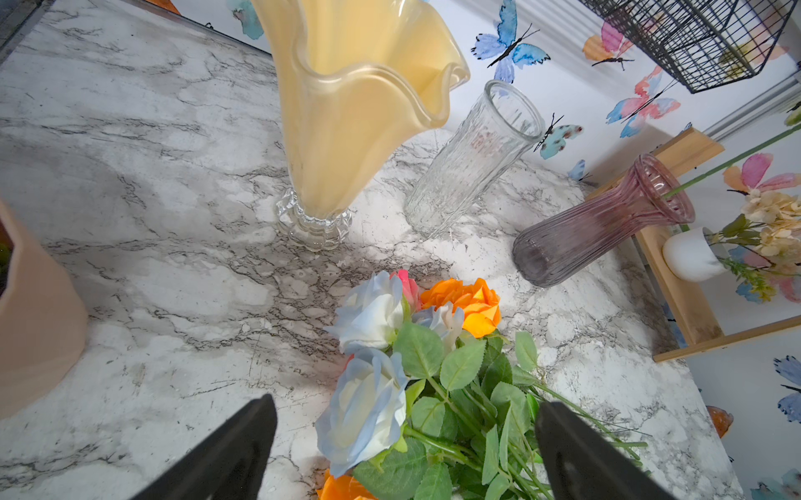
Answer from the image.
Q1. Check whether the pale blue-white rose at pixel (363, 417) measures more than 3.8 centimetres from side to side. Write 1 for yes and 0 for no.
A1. 1

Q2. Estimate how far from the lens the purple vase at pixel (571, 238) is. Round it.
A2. approximately 40 centimetres

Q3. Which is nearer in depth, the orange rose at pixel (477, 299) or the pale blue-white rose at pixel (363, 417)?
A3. the pale blue-white rose

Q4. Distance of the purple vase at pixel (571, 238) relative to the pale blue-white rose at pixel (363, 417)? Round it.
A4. approximately 37 centimetres

